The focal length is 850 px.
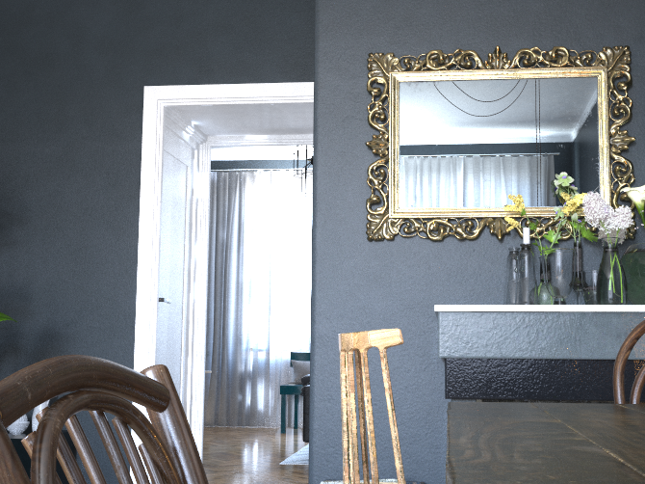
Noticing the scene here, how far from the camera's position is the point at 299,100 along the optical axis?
472cm

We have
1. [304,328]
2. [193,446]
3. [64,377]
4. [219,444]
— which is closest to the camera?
[64,377]

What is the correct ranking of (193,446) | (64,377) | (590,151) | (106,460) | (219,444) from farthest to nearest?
(219,444), (106,460), (590,151), (193,446), (64,377)

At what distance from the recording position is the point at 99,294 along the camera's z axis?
4.75 meters

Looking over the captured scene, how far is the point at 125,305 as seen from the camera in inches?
186

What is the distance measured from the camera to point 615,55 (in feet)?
11.0

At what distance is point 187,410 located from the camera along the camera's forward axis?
546cm

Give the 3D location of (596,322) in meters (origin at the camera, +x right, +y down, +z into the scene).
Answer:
(0.87, 0.26, 2.67)

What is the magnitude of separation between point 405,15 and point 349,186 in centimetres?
74

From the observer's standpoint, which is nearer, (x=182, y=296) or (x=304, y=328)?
(x=182, y=296)

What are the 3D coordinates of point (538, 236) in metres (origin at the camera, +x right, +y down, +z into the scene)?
(0.83, -0.02, 3.24)

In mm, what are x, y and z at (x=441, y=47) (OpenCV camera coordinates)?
(486, -792, 3476)

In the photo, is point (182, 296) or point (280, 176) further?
point (280, 176)

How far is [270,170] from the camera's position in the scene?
942cm

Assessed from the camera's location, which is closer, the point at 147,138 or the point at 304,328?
the point at 147,138

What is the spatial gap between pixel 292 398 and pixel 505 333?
655 centimetres

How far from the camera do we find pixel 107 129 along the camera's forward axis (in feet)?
16.0

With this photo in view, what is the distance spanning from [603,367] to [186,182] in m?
3.44

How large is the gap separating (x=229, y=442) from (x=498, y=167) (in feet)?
16.4

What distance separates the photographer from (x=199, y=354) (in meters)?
5.57

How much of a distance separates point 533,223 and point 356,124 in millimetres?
817

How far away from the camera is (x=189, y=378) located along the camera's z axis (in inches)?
216

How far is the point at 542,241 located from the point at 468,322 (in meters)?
0.76
